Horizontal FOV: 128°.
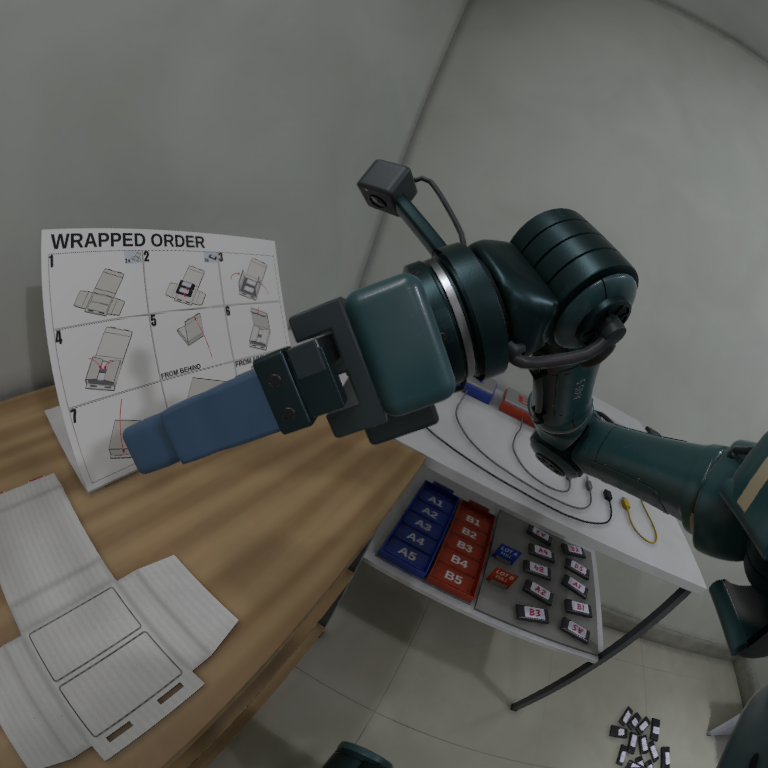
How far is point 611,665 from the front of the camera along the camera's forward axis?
918mm

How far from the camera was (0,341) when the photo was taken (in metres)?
0.271

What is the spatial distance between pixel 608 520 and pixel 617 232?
866 millimetres

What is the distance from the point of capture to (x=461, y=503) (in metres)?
1.055

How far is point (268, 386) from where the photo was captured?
101 mm

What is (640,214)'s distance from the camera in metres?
0.793

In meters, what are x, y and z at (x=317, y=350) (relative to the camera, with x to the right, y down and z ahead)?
(-0.020, -0.010, 0.100)

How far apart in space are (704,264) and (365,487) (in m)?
1.242

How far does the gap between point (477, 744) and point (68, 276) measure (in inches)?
57.15

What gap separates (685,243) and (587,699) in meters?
1.721

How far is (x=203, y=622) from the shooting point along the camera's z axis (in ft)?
0.722

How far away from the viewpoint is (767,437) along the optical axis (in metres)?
0.110

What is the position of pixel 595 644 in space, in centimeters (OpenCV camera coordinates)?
(58.0, 71.5, 61.8)

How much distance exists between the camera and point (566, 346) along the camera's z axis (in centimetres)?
16.2

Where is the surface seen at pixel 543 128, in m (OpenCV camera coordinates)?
(0.537, -0.861, 0.840)

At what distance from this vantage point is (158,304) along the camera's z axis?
37.4 cm

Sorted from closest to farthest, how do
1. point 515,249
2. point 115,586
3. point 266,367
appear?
1. point 266,367
2. point 515,249
3. point 115,586

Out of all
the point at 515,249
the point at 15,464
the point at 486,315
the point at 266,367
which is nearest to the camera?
the point at 266,367

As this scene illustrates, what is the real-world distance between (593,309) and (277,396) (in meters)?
0.138

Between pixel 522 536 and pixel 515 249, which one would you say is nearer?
pixel 515 249

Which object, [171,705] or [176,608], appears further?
[176,608]

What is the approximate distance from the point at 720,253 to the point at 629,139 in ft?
1.606
